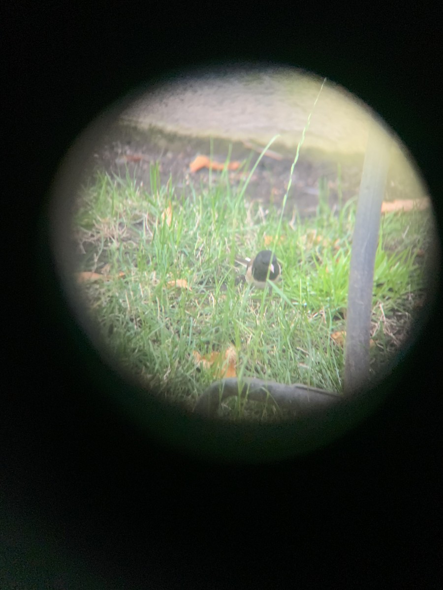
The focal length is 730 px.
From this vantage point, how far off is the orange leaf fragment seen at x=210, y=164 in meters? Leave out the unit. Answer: 2.01
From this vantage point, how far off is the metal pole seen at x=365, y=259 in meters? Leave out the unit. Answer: 1.41
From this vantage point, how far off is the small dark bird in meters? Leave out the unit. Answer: 1.68
